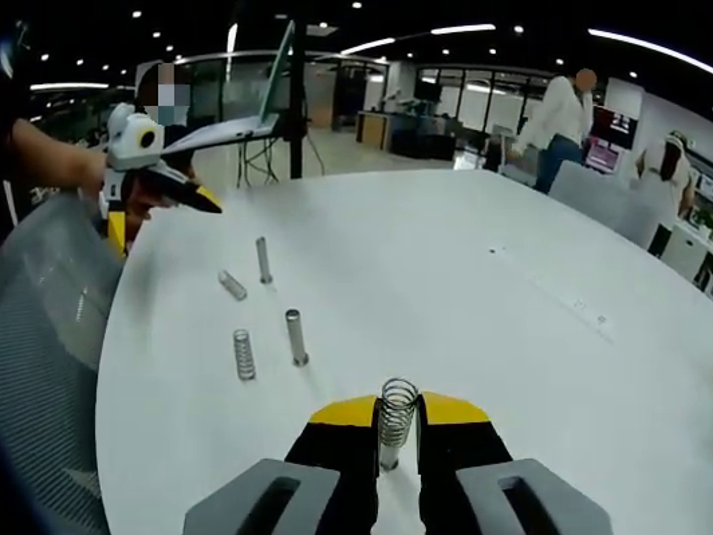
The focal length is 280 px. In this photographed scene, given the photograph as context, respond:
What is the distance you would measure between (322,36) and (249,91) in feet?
6.150

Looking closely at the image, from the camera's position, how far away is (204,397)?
203 millimetres

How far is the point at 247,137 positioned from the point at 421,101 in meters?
5.594

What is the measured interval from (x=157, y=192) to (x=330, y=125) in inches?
236.57

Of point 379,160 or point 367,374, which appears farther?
point 379,160

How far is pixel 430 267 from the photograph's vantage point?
39.7 centimetres

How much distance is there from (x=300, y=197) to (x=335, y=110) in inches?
226.60

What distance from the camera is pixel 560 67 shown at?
3.183 meters

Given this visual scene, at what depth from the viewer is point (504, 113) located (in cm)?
440.8

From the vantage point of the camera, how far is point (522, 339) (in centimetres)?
27.5

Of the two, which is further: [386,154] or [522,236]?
[386,154]

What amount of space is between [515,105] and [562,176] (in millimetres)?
4845

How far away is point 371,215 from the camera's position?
0.549 m

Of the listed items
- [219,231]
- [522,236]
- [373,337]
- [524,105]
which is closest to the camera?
[373,337]

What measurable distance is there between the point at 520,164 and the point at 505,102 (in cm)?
345.6

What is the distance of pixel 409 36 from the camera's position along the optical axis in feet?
13.747

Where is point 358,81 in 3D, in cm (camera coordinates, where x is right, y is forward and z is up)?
(-6.8, 514.8, 398.4)

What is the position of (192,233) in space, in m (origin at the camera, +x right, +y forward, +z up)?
(-0.302, 0.455, 0.061)

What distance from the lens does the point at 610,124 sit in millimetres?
1871

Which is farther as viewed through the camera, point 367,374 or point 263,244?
point 263,244

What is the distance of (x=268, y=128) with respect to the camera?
533mm

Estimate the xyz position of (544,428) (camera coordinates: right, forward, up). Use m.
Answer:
(0.161, 0.179, -0.143)

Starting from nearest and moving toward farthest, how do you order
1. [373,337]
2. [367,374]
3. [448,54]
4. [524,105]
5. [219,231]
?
[367,374] < [373,337] < [219,231] < [524,105] < [448,54]
